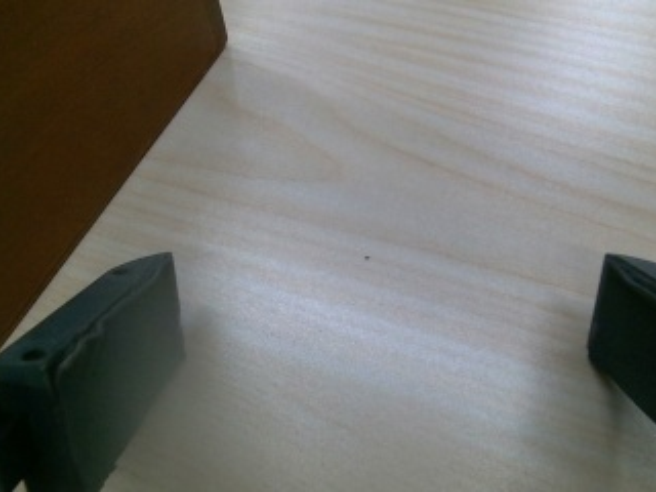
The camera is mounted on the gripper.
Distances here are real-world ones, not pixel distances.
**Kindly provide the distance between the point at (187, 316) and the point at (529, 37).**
Roughly 0.141 m

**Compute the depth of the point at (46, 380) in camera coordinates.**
Roughly 0.055 m

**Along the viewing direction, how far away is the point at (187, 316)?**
Roughly 0.109 m

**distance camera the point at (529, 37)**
Roughly 0.148 m

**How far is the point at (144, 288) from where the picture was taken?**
Roughly 0.075 m

